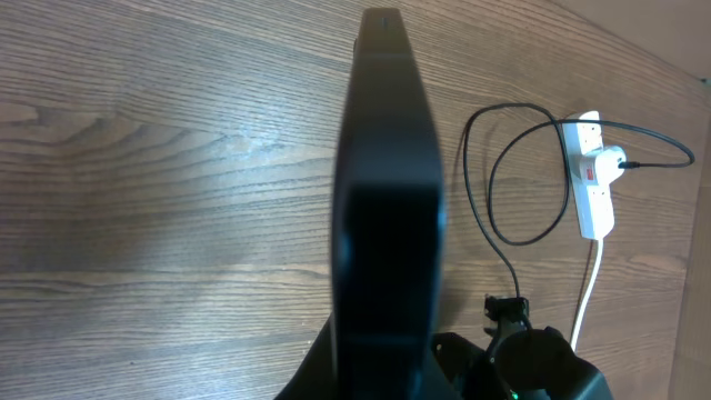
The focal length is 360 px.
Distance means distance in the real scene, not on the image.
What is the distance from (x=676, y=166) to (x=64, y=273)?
0.970m

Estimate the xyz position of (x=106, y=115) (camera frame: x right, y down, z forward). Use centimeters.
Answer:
(-19.7, -6.7, 28.1)

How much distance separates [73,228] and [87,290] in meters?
0.051

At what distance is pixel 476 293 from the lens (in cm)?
49.4

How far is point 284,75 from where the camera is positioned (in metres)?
0.344

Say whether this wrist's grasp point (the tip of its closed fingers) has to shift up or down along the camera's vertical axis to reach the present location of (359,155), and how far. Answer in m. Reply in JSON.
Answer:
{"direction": "up", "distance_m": 0.040}

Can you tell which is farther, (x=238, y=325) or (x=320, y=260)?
(x=320, y=260)

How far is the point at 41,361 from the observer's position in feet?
0.908

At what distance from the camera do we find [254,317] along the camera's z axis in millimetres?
352

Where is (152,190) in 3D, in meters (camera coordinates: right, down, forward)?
(-0.171, -0.009, 0.301)

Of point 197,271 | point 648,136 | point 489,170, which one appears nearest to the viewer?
point 197,271

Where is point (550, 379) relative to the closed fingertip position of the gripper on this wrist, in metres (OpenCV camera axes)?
(0.138, 0.092, 0.157)

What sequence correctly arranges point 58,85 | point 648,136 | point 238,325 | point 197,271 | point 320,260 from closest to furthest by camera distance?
point 58,85 → point 197,271 → point 238,325 → point 320,260 → point 648,136

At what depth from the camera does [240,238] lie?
33.9cm

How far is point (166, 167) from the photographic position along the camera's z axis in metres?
0.304

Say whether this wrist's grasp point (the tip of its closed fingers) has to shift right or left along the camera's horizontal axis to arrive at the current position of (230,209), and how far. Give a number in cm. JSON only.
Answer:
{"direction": "left", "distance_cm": 11.5}

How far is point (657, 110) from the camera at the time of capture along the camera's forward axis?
677mm

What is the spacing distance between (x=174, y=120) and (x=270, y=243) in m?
0.139

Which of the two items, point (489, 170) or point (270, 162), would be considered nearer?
point (270, 162)

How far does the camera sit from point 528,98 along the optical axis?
1.664ft

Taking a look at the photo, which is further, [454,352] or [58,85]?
[454,352]

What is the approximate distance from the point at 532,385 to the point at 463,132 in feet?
0.972

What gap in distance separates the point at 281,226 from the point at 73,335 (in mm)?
187

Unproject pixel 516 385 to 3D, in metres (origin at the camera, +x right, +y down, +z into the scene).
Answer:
(0.116, 0.134, 0.261)

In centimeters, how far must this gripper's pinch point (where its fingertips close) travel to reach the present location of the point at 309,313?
30.0

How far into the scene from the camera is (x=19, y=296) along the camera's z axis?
26.7 centimetres

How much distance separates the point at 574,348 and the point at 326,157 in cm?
56.2
